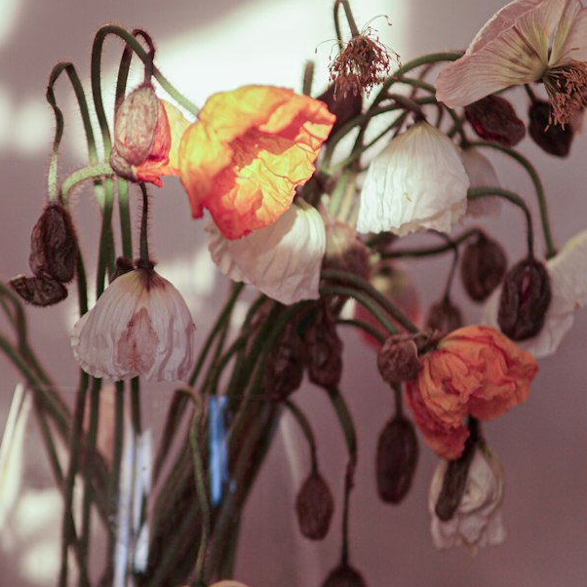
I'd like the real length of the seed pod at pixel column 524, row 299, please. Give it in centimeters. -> Around 3.6 cm, longest side.
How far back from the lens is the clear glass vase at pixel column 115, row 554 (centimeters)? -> Maybe 96.5 cm.
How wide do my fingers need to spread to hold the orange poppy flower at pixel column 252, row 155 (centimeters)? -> Best guess: 6.4 cm.
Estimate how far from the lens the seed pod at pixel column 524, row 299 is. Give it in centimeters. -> 94.3 cm.
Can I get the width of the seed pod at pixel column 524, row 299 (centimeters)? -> Roughly 2.1 cm.
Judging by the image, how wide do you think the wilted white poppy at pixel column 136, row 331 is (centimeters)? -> Around 4.8 cm across.
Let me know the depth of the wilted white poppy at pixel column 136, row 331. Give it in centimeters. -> The camera is 86.1 cm from the wilted white poppy at pixel column 136, row 331.
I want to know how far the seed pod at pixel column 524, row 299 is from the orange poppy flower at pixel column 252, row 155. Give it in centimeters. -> Just about 16.4 cm.
